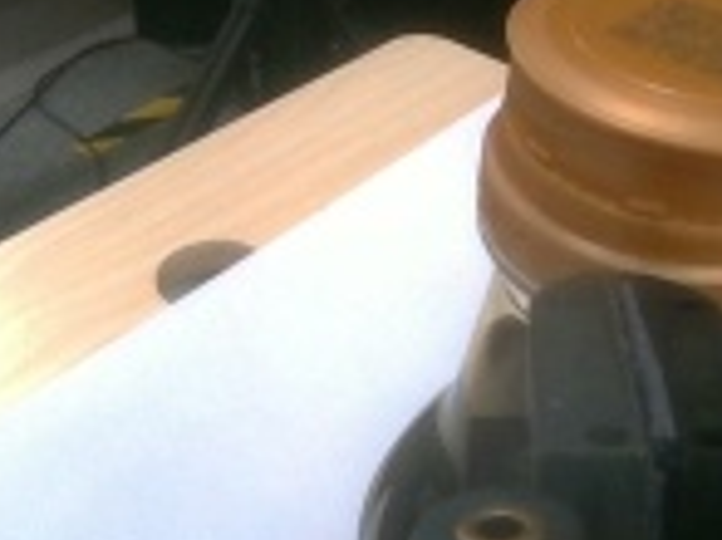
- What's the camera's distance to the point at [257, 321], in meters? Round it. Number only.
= 0.43
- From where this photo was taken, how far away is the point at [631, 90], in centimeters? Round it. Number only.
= 10
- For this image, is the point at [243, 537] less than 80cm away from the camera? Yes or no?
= yes
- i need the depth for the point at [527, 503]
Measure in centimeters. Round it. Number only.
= 7
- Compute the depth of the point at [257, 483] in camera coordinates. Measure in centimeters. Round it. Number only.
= 36
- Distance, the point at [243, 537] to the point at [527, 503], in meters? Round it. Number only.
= 0.29
